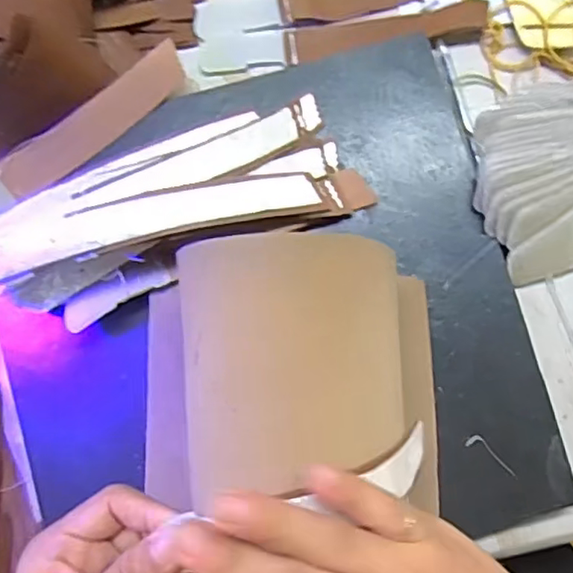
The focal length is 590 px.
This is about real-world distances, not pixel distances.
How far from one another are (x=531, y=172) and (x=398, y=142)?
0.271 ft

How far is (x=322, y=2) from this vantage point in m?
0.40

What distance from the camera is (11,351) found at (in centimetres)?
36.9

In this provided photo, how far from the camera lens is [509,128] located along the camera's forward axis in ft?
1.14

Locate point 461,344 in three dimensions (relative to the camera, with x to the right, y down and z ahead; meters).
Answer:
(0.105, 0.035, 0.343)

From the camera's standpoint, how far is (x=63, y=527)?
26.5cm

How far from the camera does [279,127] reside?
354 millimetres

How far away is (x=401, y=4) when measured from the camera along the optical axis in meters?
0.40

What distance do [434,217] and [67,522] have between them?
0.836 ft

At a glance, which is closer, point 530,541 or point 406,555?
point 406,555

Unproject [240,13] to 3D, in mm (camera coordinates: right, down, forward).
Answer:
(-28, -178, 403)

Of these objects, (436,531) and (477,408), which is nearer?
(436,531)

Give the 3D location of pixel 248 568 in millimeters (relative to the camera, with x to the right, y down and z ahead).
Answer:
(-13, 99, 205)

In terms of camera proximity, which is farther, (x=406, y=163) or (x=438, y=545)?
(x=406, y=163)

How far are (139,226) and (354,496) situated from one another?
7.10 inches

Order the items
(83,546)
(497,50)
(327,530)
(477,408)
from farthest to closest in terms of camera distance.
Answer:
(497,50), (477,408), (83,546), (327,530)

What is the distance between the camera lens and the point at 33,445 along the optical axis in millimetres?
360

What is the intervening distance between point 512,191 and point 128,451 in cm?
27.0

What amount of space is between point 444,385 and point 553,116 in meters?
0.17

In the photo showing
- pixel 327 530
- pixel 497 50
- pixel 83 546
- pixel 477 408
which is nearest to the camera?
pixel 327 530

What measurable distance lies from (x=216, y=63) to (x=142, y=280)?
15.7cm

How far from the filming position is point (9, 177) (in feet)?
1.20

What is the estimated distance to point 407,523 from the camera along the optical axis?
21.5 cm
